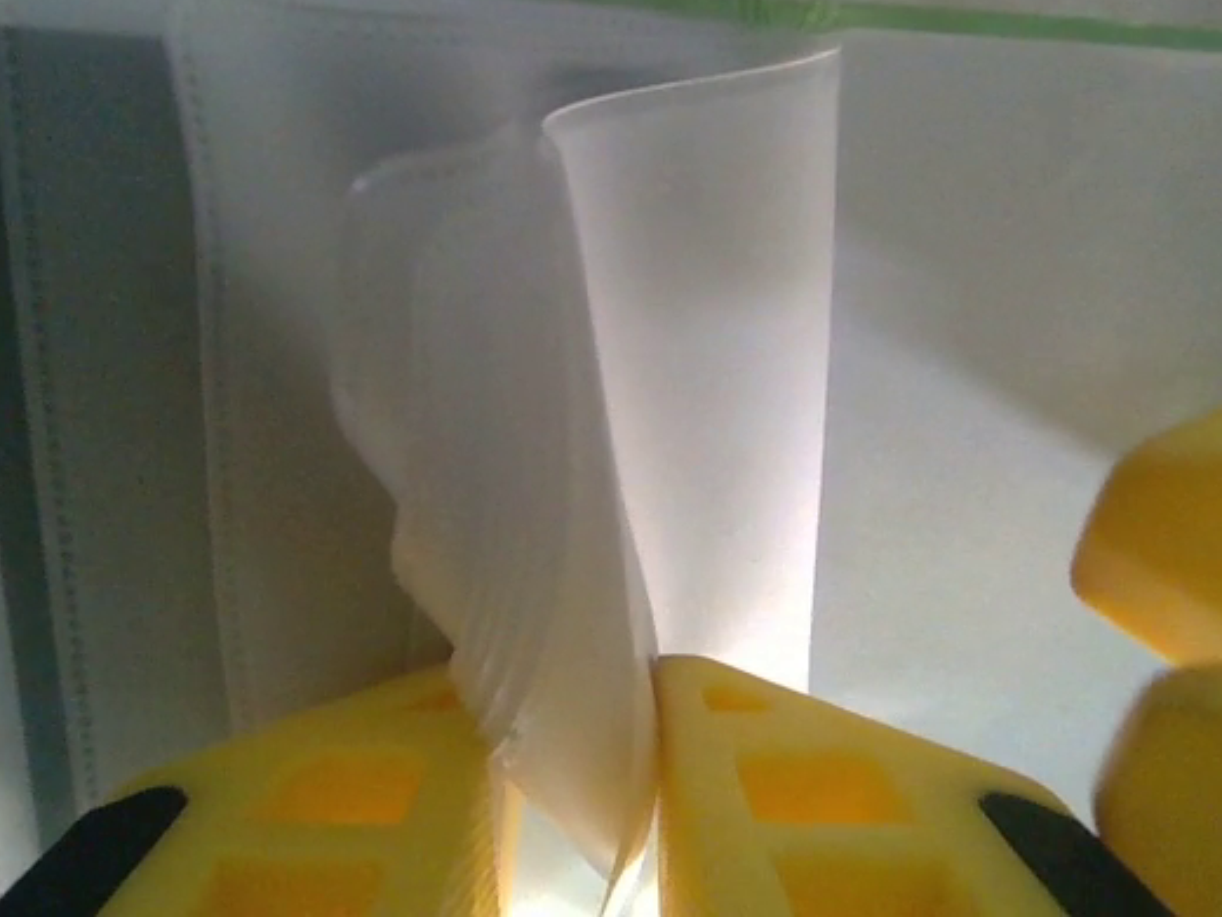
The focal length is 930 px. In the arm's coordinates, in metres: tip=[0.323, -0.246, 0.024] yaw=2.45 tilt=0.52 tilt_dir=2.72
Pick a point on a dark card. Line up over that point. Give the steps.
Dark card: at (5, 377)
Where the gripper would land: (580, 698)
Error right in the image ≈ -0.044 m
Error up in the image ≈ 0.038 m
Image right, in the arm's axes = (cos(yaw), sin(yaw)) = (cos(2.45), sin(2.45)) = (-0.770, 0.638)
Image up, in the arm's axes = (-sin(yaw), cos(yaw)) = (-0.638, -0.770)
Move = error right × image right + error up × image up = -0.044 × (-0.770, 0.638) + 0.038 × (-0.638, -0.770) = (0.010, -0.057) m
Goal = tip + move = (0.323, -0.246) + (0.010, -0.057) = (0.333, -0.303) m
Distance to move = √(0.010² + (-0.057)²) = 0.058 m
Already lined up (within 0.02 m)? 0.058 ≥ 0.02, so no
